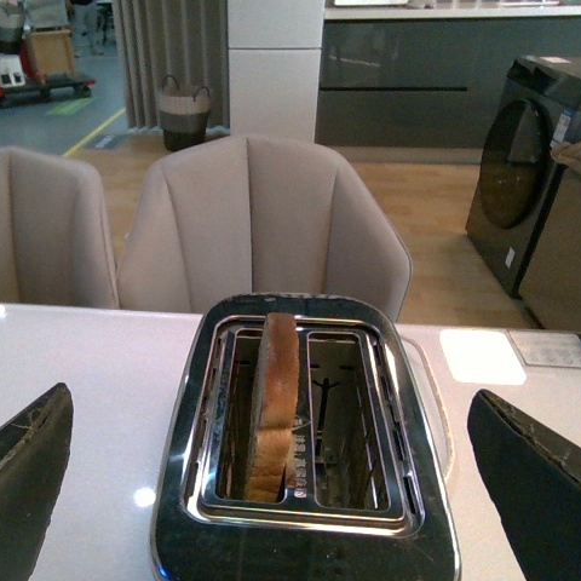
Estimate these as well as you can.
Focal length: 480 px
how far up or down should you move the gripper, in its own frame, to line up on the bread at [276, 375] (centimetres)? It's 10.3 cm down.
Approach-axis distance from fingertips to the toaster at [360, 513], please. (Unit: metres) Approx. 0.078 m.
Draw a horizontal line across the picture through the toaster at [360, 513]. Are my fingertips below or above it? In the picture, the fingertips are above the toaster at [360, 513].
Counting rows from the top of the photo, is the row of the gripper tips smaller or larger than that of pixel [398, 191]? The row number is larger for the gripper tips.
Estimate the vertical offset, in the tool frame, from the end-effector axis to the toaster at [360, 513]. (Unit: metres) The gripper should go 0.145 m down.
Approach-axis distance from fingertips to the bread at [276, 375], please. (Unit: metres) Approx. 0.134 m.
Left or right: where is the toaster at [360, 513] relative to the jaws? right
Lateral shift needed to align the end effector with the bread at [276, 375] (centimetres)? 1.8 cm to the right, roughly.
